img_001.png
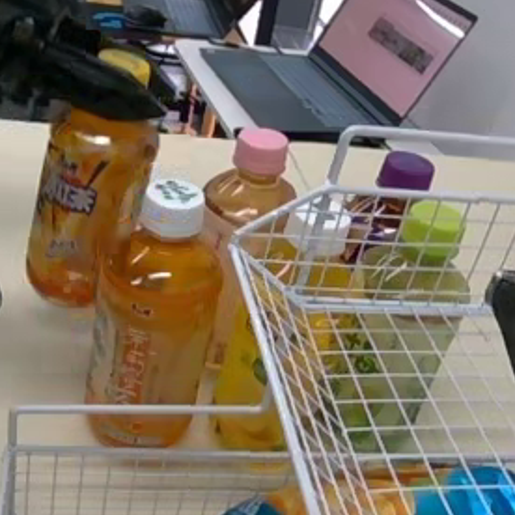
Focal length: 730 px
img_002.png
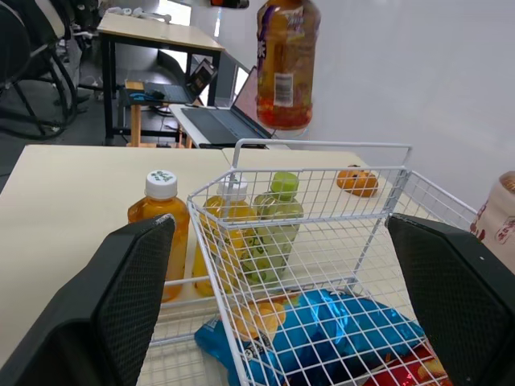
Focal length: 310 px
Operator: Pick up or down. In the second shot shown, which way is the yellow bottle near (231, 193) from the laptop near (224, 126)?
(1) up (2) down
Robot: (2) down
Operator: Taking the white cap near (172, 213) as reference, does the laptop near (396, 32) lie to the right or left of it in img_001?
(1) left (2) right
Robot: (2) right
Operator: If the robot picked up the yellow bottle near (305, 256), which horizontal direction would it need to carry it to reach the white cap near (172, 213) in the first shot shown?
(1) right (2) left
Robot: (2) left
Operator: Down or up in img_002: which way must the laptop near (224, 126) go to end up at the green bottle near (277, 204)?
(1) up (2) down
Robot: (2) down
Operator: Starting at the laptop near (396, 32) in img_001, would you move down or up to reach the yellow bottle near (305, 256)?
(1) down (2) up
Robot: (1) down
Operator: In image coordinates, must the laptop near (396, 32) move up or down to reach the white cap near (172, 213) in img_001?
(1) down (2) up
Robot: (1) down
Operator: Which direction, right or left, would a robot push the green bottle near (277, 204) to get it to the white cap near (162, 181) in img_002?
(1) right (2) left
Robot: (2) left
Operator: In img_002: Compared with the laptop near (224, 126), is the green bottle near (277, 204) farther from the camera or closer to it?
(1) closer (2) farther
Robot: (1) closer
